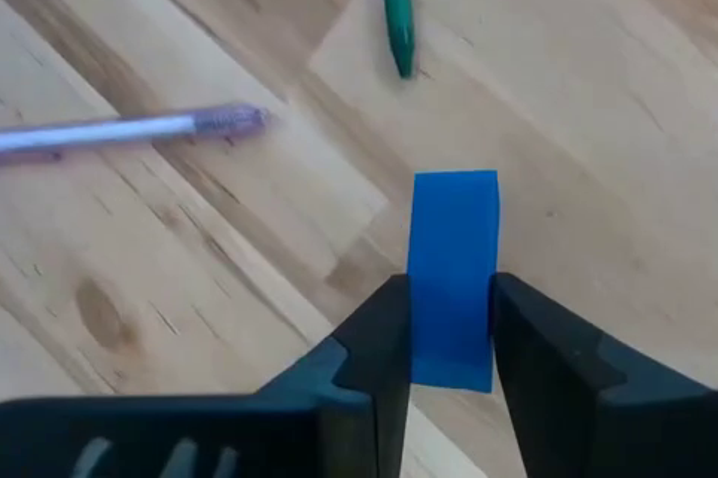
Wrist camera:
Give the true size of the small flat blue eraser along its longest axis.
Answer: 4.7 centimeters.
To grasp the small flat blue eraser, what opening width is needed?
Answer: 1.7 centimeters.
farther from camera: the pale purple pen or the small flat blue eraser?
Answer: The pale purple pen.
